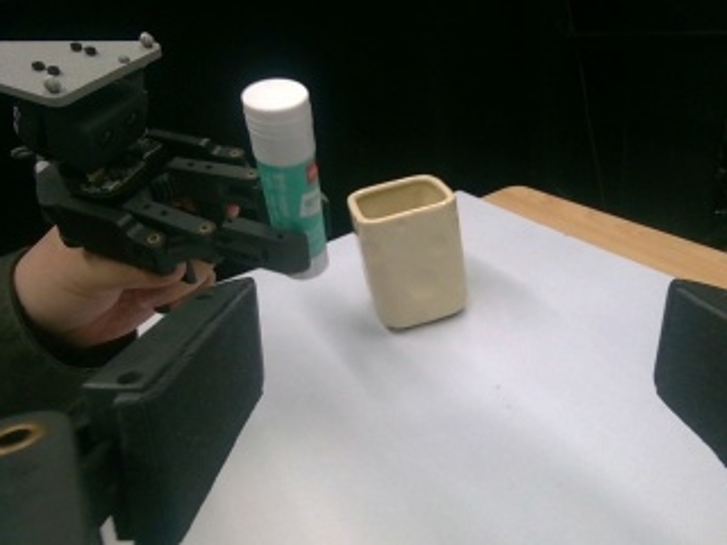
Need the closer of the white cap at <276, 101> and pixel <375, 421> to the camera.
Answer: The white cap at <276, 101> is nearer.
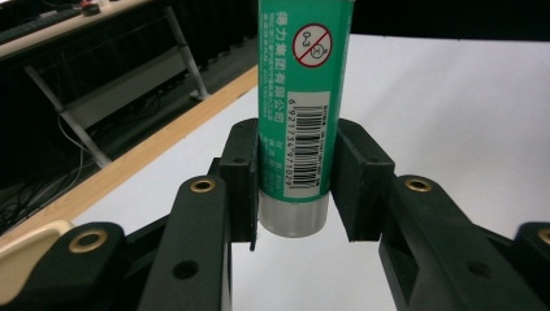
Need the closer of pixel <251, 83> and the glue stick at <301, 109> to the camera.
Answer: The glue stick at <301, 109> is nearer.
